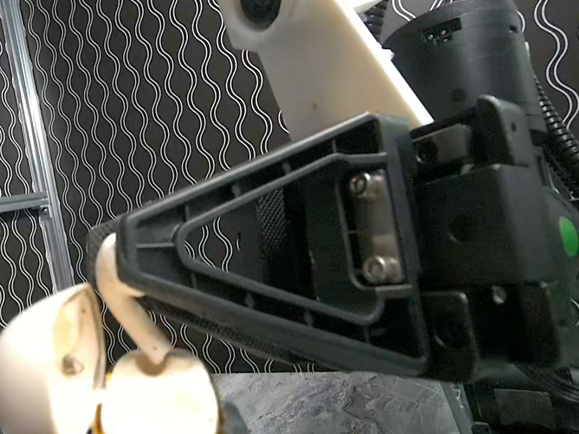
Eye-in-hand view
Question: How far back from the lens is point (231, 391) (centimeters)?
Answer: The camera is separated from point (231, 391) by 73.6 centimetres.

Question: Looking at this photo, what's the depth of point (356, 161) (centimeters)?
Answer: The image puts point (356, 161) at a depth of 11.7 centimetres.

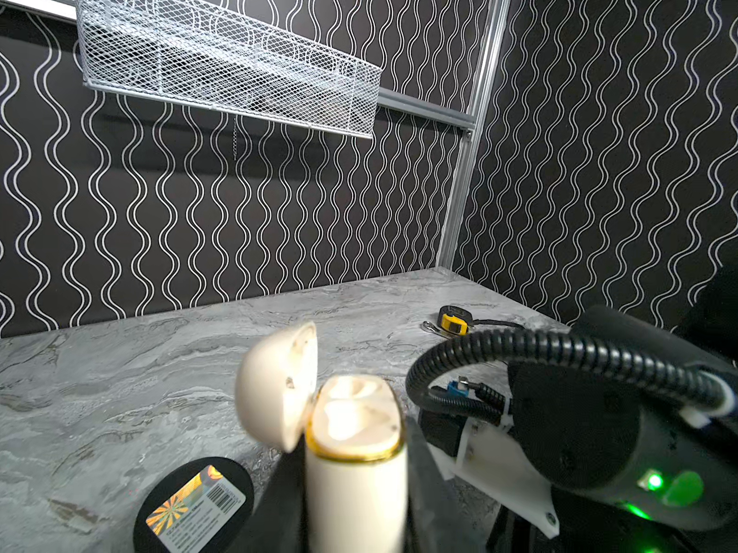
Question: How far back from the lens is point (431, 338) (centimeters)?
Answer: The camera is separated from point (431, 338) by 57.9 centimetres.

Question: Looking at this photo, what's the depth of point (556, 46) (centimeters)?
Answer: The image puts point (556, 46) at a depth of 71.9 centimetres.

